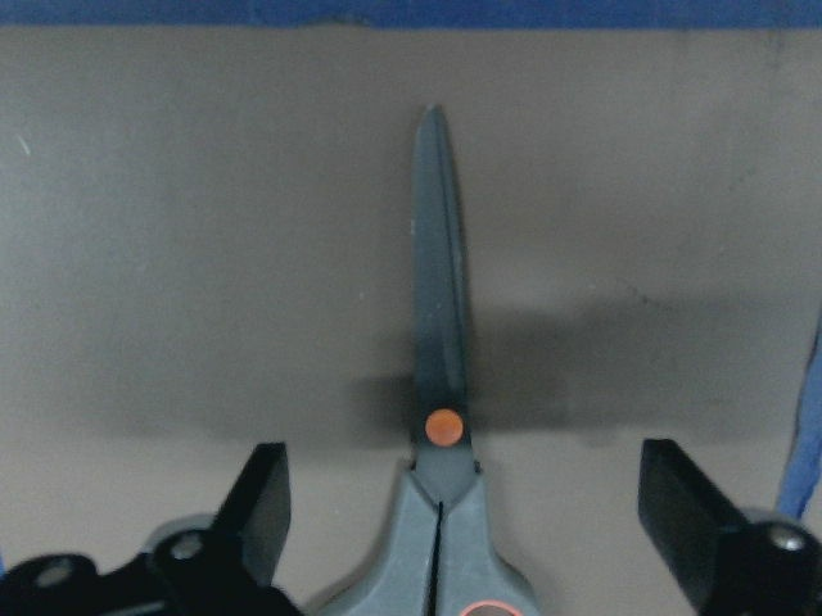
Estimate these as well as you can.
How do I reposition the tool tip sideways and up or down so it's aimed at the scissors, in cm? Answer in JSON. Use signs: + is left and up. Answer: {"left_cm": 0.7, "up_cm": -3.6}
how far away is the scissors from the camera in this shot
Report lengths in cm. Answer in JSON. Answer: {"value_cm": 16.9}
